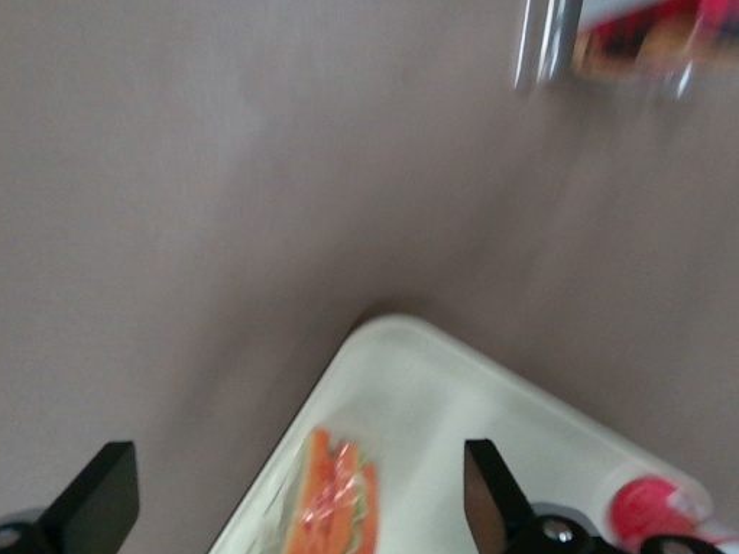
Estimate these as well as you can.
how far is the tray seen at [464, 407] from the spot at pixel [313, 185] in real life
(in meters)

0.156 meters

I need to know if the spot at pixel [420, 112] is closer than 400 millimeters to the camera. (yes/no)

yes

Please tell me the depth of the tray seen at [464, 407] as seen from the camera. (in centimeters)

33.3 centimeters

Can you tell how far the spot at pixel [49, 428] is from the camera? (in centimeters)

30.6 centimeters

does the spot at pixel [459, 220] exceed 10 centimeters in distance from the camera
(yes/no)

yes

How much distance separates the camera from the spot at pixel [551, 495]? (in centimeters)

35.4 centimeters

